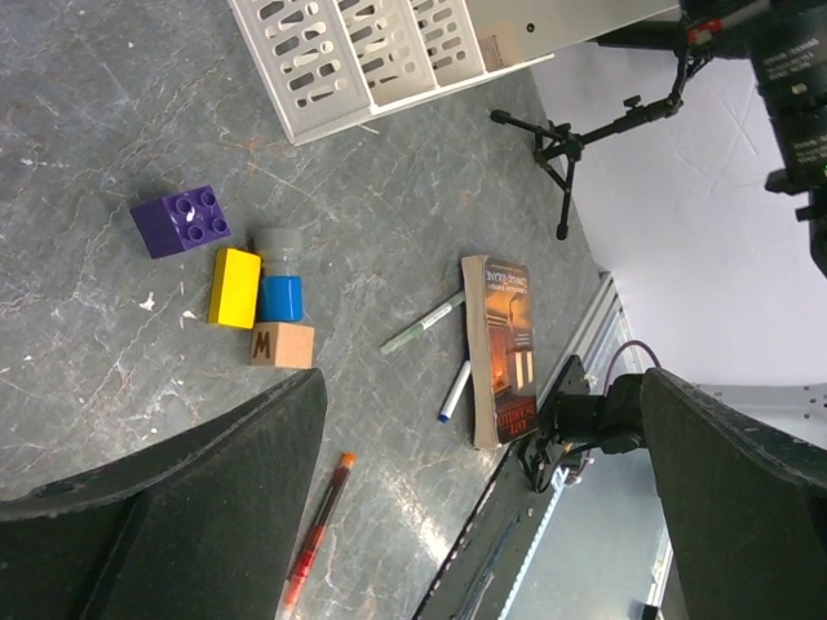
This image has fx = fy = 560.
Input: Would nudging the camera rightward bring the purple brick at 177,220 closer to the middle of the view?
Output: No.
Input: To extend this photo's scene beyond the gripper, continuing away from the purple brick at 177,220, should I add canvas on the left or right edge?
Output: Right.
